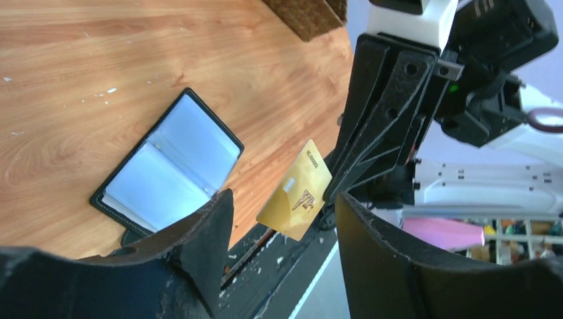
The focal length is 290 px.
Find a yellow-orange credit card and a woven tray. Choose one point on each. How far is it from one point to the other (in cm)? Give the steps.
Yellow-orange credit card: pixel (290, 211), depth ≈ 18.0 cm
Woven tray: pixel (313, 16), depth ≈ 46.3 cm
Difference across the image ≈ 26.9 cm
Depth difference = 46.3 − 18.0 = 28.3 cm
Straight-line distance = √(difference across the image² + depth difference²) = √(26.9² + 28.3²) = 39.0 cm
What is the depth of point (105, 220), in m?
0.248
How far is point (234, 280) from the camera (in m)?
0.353
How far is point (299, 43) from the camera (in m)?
0.518
